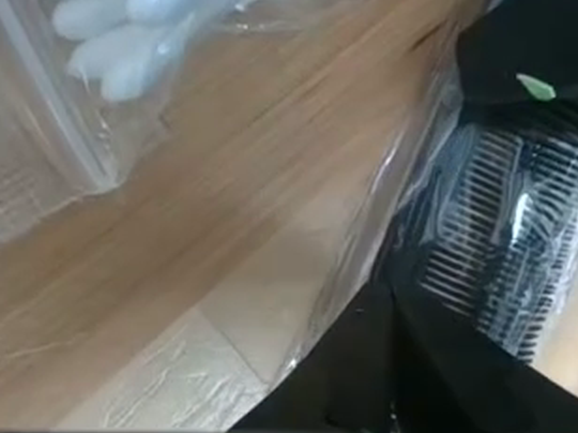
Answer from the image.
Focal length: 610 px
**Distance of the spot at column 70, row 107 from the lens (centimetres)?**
8.0 cm

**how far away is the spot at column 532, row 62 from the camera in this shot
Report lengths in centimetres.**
9.1 cm

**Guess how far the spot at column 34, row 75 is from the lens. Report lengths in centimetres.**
7.6 cm

